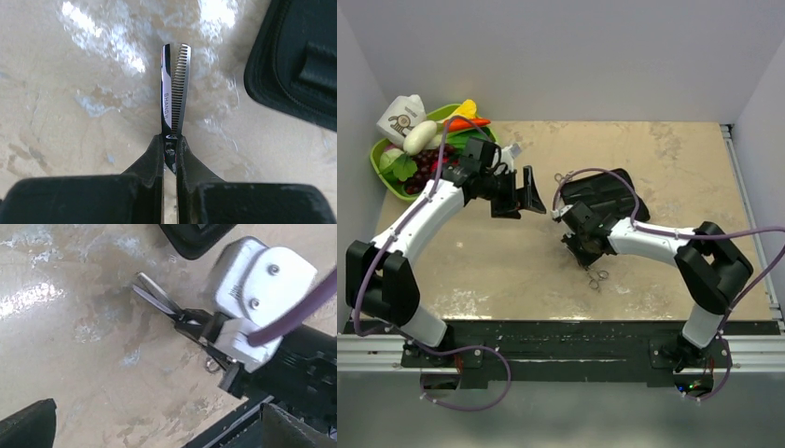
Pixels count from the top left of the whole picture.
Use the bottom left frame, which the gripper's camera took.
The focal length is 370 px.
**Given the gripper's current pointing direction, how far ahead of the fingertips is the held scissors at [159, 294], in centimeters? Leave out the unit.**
17.3

